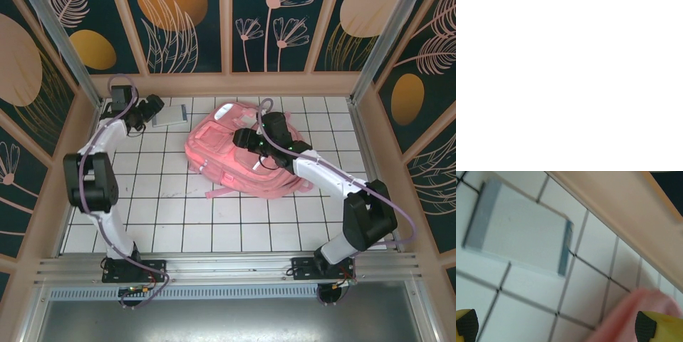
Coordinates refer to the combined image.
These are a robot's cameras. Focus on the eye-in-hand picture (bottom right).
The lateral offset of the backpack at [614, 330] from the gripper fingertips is 9.6cm right.
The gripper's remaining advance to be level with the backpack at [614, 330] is 13.7cm.
